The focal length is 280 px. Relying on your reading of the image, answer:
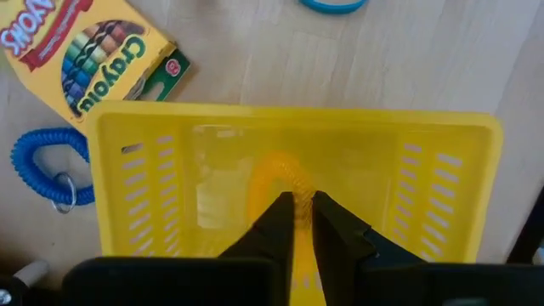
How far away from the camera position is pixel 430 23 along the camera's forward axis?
0.145m

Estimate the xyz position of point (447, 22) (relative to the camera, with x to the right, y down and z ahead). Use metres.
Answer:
(0.092, -0.071, 0.145)

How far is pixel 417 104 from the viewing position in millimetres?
155

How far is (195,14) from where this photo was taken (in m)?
0.144

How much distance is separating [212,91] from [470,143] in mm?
124

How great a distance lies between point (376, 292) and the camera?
5.2 centimetres

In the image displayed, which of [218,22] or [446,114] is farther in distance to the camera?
[218,22]

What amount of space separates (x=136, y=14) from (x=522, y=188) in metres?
0.242

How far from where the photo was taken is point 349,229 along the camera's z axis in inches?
2.90

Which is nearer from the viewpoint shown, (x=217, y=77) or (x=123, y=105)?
(x=123, y=105)

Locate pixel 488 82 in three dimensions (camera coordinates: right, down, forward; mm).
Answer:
(120, -41, 152)

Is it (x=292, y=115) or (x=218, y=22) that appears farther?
(x=218, y=22)

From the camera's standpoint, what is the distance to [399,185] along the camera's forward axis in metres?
0.154

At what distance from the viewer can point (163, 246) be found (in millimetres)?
149

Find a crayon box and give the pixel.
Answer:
(81,51)

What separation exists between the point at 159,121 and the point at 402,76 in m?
0.131

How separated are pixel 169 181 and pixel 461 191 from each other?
14.0 cm

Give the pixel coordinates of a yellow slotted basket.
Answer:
[297, 127]

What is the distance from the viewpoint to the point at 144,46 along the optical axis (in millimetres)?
139
